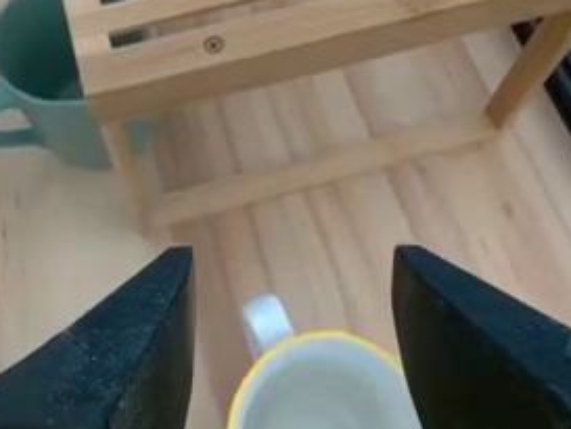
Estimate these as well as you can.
[request] depth from camera for the green mug near (44,78)
Measure in cm.
[reply] 40.1
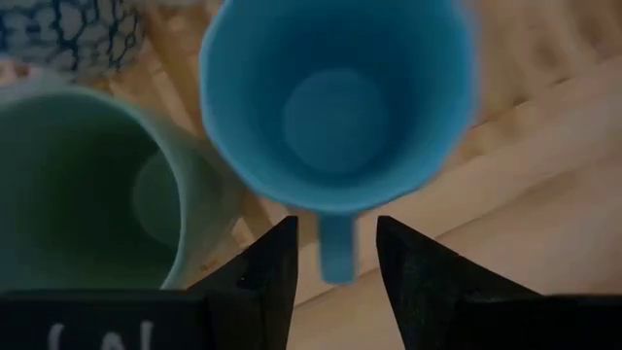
[request] depth from camera for the spot at pixel (163,92)
Measure in cm.
[reply] 20.3
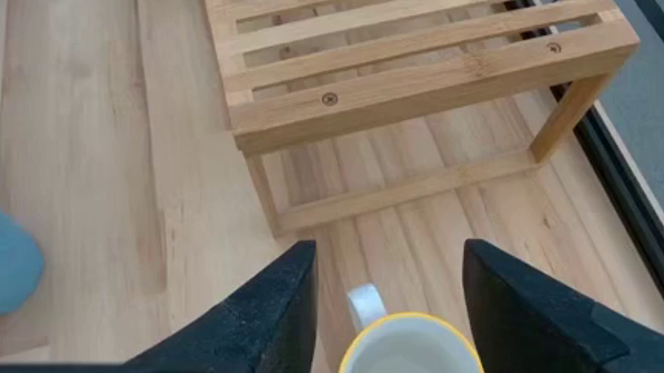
[request] depth from camera for the spot at pixel (342,47)
Measure in cm.
[reply] 30.1
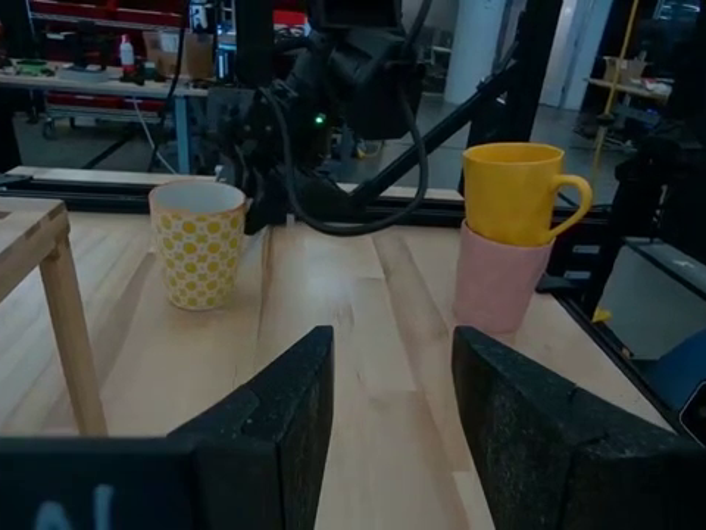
[request] depth from camera for the matt pink ceramic mug near (497,280)
Measure in cm.
[reply] 45.0
